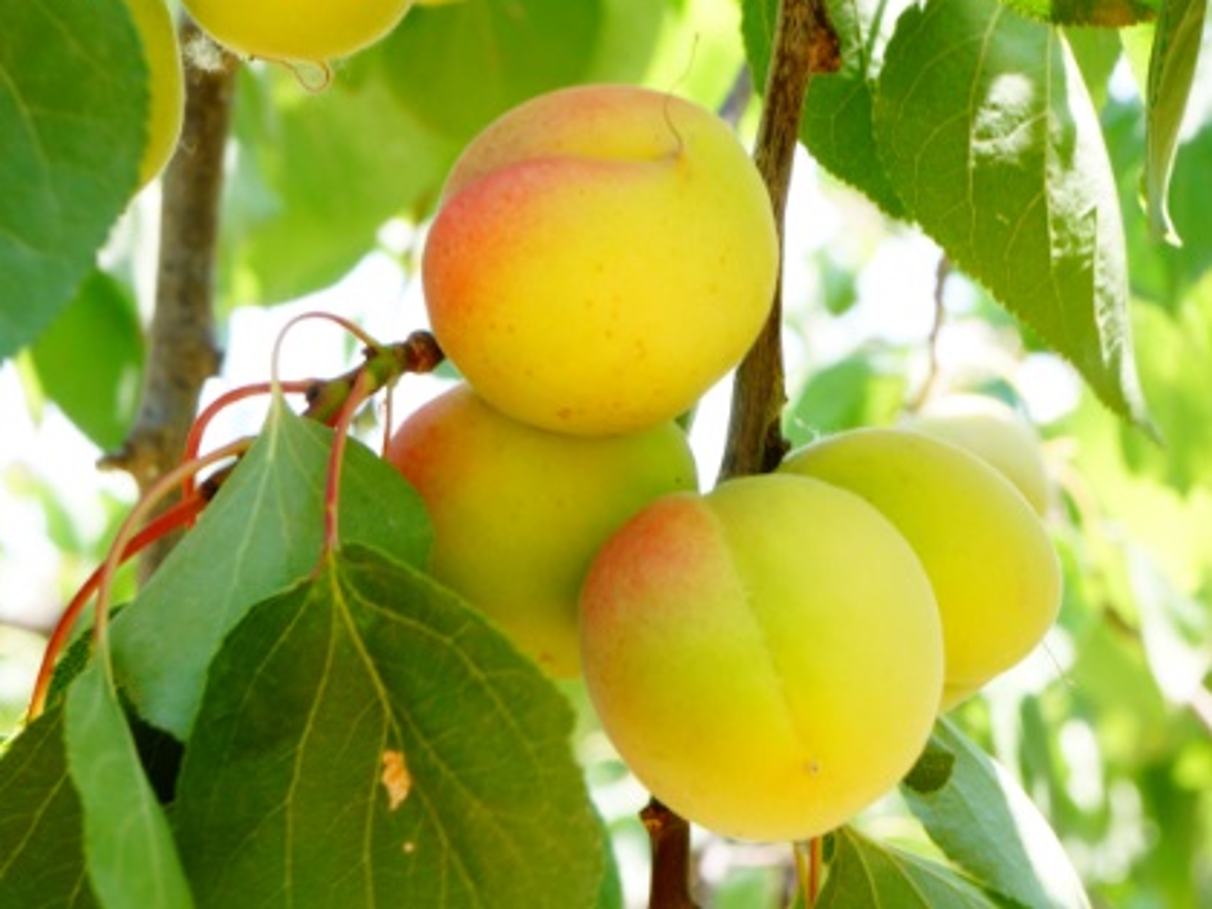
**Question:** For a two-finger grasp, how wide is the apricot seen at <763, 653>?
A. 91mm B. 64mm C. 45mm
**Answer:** C

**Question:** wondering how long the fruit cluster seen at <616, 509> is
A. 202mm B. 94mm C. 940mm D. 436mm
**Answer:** B

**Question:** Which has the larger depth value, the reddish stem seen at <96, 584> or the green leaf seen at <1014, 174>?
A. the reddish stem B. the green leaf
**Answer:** B

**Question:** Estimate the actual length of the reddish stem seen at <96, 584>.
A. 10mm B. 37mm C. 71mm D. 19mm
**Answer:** B

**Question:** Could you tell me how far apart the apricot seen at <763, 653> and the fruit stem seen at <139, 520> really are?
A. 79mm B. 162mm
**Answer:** A

